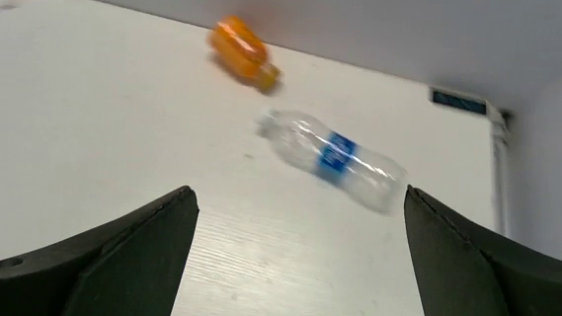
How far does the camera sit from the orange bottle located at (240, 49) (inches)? 22.9 inches
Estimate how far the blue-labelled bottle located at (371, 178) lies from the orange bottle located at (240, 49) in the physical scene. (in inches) 10.8 inches
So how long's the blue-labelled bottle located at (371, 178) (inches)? 9.5 inches
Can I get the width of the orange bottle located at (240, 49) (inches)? 2.6 inches
